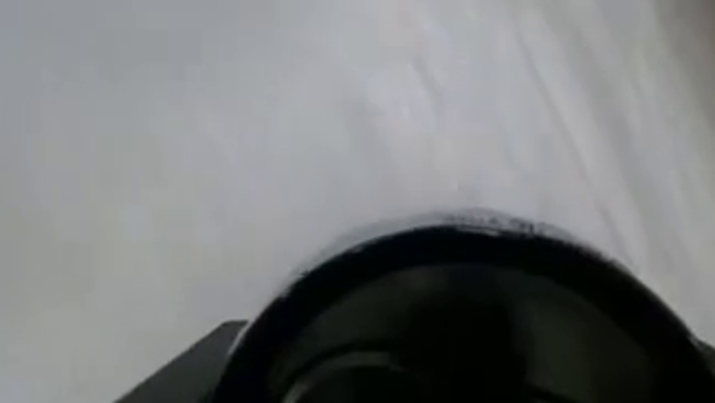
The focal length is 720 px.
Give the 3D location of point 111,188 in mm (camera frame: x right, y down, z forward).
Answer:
(-87, -4, 256)

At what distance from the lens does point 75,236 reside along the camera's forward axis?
25.6 cm

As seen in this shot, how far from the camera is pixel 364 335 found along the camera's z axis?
73 mm

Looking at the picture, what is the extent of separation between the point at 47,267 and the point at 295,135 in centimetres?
10.1

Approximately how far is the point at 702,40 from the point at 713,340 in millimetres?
99

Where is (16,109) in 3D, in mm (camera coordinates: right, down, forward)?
(-122, -33, 261)

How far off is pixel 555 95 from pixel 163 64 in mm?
136

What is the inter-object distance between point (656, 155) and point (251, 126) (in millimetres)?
137

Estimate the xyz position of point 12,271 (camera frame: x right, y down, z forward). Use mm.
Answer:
(-124, 26, 258)

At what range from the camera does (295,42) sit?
0.251m

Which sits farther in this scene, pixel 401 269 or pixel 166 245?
pixel 166 245

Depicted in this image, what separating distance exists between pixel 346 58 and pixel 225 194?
0.206ft

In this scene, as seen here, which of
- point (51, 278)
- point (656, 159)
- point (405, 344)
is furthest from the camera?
point (51, 278)

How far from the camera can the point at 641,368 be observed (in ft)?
0.233

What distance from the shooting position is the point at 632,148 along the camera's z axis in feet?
0.774

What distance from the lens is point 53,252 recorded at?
25.7cm

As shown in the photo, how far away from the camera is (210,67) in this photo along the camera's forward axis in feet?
0.834

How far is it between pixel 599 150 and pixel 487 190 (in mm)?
39

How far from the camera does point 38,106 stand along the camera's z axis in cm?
26.1

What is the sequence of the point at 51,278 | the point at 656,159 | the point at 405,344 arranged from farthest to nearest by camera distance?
the point at 51,278
the point at 656,159
the point at 405,344

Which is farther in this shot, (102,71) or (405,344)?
(102,71)

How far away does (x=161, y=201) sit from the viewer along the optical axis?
25.3cm
